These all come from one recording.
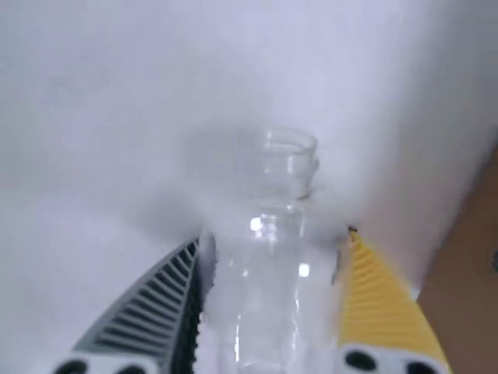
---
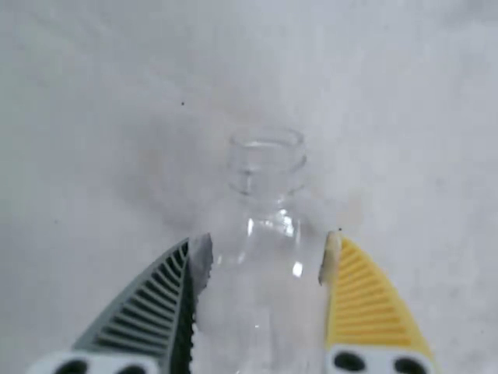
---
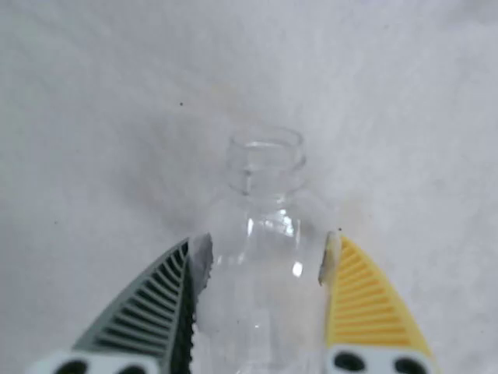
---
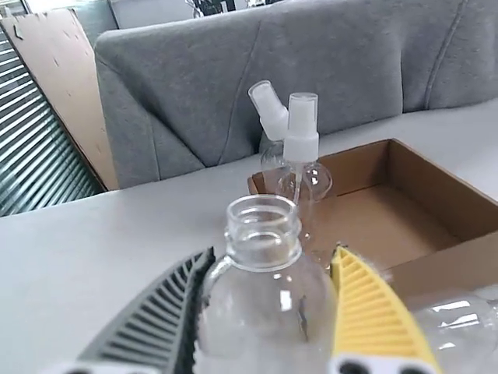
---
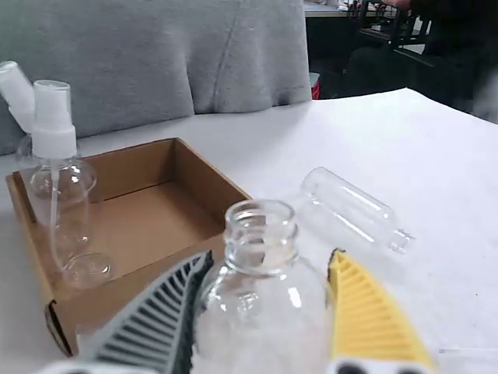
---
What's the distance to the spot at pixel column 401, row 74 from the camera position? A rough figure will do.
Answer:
In camera coordinates, the spot at pixel column 401, row 74 has a depth of 170 centimetres.
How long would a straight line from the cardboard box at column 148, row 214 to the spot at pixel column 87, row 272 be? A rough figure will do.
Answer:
A straight line from the cardboard box at column 148, row 214 to the spot at pixel column 87, row 272 would be 8 centimetres long.
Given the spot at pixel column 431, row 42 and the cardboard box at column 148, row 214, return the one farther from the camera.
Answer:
Looking at the spot at pixel column 431, row 42 and the cardboard box at column 148, row 214, the one further back is the spot at pixel column 431, row 42.
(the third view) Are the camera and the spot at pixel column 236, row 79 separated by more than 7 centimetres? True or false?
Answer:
true
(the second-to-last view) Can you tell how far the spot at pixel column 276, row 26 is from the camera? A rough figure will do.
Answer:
The spot at pixel column 276, row 26 lies at roughly 33 centimetres from the camera.
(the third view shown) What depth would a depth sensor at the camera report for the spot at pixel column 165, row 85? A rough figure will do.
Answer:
The camera sees the spot at pixel column 165, row 85 at a depth of 11 centimetres.
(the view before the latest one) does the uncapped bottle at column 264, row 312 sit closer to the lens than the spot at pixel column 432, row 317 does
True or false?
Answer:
true
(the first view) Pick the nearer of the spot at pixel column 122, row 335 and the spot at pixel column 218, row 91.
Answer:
In the comparison between the spot at pixel column 122, row 335 and the spot at pixel column 218, row 91, the closer to the camera is the spot at pixel column 122, row 335.
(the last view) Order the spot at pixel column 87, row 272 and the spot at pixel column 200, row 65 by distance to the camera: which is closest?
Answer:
Comparing how far the spot at pixel column 87, row 272 and the spot at pixel column 200, row 65 are from the camera, the nearer is the spot at pixel column 87, row 272.
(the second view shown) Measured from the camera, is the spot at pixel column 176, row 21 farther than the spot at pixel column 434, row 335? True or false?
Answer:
false
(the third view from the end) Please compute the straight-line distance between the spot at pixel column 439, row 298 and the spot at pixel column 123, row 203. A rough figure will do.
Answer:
The Euclidean distance from the spot at pixel column 439, row 298 to the spot at pixel column 123, row 203 measures 12 centimetres.
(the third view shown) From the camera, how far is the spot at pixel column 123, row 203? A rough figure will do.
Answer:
The spot at pixel column 123, row 203 lies at roughly 12 centimetres from the camera.
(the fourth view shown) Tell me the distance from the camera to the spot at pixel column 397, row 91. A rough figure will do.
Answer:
Along the camera's viewing axis, the spot at pixel column 397, row 91 is 42 centimetres out.
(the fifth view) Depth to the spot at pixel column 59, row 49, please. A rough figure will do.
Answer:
Along the camera's viewing axis, the spot at pixel column 59, row 49 is 32 centimetres out.
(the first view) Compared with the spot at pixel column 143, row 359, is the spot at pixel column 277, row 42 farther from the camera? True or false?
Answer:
true
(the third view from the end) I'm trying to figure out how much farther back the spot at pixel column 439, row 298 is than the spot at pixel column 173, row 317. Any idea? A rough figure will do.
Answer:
The distance from the camera to the spot at pixel column 439, row 298 exceeds that to the spot at pixel column 173, row 317 by 3 centimetres.
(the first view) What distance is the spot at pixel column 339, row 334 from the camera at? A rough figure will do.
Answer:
The spot at pixel column 339, row 334 has a depth from the camera of 8 centimetres.
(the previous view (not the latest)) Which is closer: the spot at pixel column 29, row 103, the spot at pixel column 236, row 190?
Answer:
When the spot at pixel column 29, row 103 and the spot at pixel column 236, row 190 are compared by distance to the camera, the closer is the spot at pixel column 236, row 190.
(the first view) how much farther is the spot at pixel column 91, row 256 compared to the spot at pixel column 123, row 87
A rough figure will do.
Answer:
Relative to the camera, the spot at pixel column 91, row 256 is deeper than the spot at pixel column 123, row 87 by 3 centimetres.
